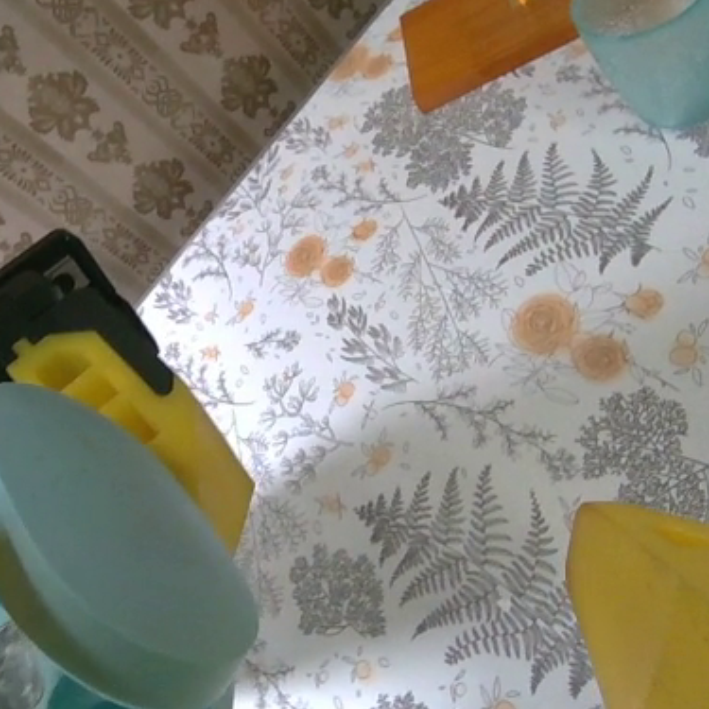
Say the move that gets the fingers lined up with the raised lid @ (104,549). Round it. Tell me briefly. Slide 2 centimeters to the left and 0 centimeters down.
